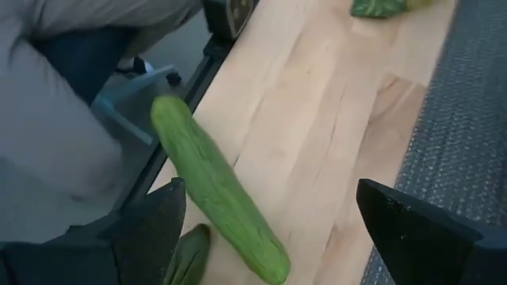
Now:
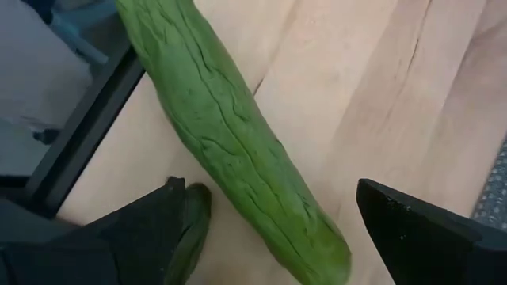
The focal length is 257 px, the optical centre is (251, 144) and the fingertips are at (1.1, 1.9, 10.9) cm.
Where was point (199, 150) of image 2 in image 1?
[201, 204]
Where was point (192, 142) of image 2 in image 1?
[197, 200]
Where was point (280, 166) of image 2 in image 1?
[243, 208]
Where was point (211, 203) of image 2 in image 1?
[210, 236]
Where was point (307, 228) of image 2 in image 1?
[260, 243]
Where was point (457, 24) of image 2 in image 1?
[359, 112]
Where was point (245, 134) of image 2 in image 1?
[224, 193]
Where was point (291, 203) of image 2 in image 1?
[250, 229]
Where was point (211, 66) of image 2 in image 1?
[204, 156]
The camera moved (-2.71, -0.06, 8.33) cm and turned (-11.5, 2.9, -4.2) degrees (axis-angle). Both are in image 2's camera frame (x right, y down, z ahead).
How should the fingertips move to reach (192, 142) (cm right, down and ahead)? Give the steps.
Match in image 1: (197, 200)
Lens distortion: small, but the shift is too small to rely on once the turn is undone
Estimated depth ≈ 10.0 cm
Right of the camera = (x - centre x) × depth / focal length = (192 - 251) × 10.0 / 257 = -2.3 cm
Down from the camera = (y - centre y) × depth / focal length = (142 - 144) × 10.0 / 257 = -0.1 cm
Offset = (right, down, depth) - fingertips = (-2.3, -0.1, 10.0) - (1.1, 1.9, 10.9) = (-3.4, -2.0, -0.9) cm
Between the fingers? no
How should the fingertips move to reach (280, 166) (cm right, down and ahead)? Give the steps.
Match in image 1: (243, 208)
Lens distortion: small
Corrected for the turn = (243, 208) rotated by (11.5, -2.9, 4.2) degrees = (228, 154)
Disparity in x = 228 - 280 = -52 px
Pixels from centre = 228 - 251 = -23 px
Depth = (focal length × move right - pixels from centre × move ahead) / disparity = (257 × (-2.71) - (-23) × 8.33) / (-52) = (-696.47 - (-191.59)) / (-52) = -504.88 / (-52) = 9.7 cm
Right of the camera = (x - centre x) × depth / focal length = (280 - 251) × 9.7 / 257 = 1.1 cm
Down from the camera = (y - centre y) × depth / focal length = (166 - 144) × 9.7 / 257 = 0.8 cm
Offset = (right, down, depth) - fingertips = (1.1, 0.8, 9.7) - (1.1, 1.9, 10.9) = (0.0, -1.1, -1.2) cm
Between the fingers? maybe
